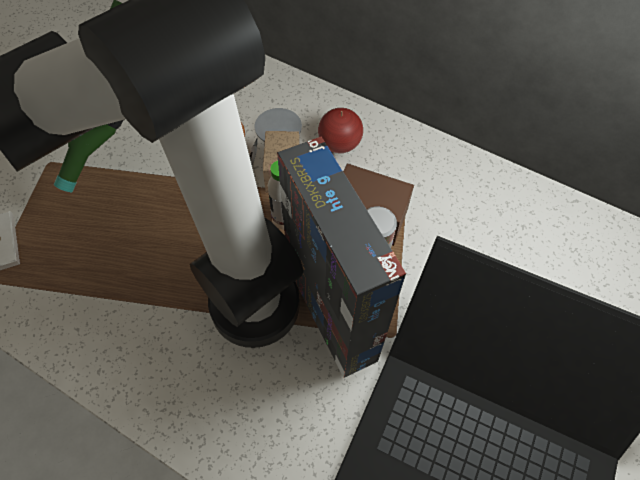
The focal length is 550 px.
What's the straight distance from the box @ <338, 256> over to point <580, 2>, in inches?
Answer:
25.5 in
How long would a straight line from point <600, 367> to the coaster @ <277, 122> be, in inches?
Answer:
26.8 in
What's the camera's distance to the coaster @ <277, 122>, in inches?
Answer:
41.1 in
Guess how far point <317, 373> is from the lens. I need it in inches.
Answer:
31.6 in
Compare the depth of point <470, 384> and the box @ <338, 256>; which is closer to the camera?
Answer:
The box @ <338, 256>
